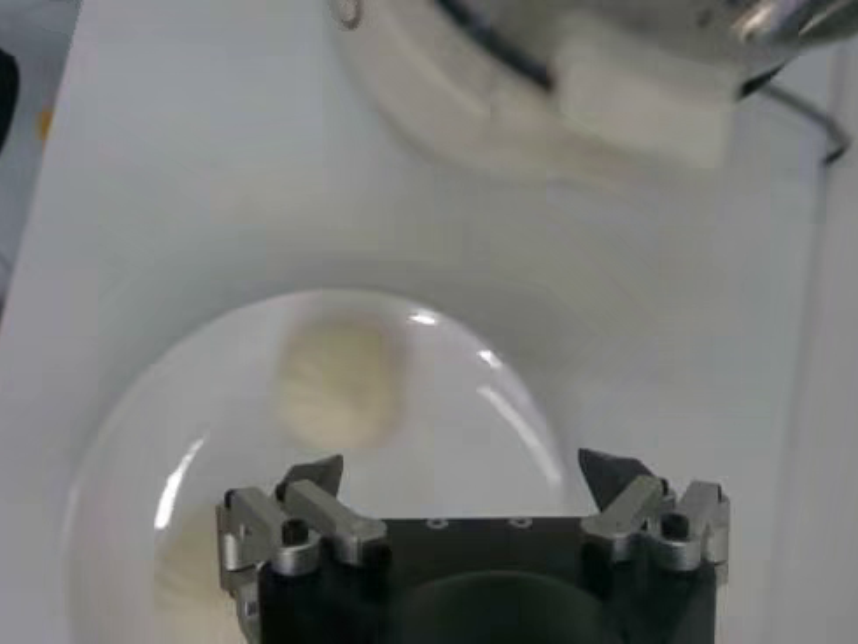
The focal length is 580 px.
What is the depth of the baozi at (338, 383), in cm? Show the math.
Real span ≈ 8.3 cm
Endpoints: (276, 380), (402, 388)
Apparent span = √((402 - 276)² + (388 - 380)²) = 126 px
Distance = focal length × real span / apparent span = 580 × 8.3 / 126 = 38.2 cm
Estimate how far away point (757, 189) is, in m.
0.493
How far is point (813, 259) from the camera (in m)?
0.507
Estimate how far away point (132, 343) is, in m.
0.353
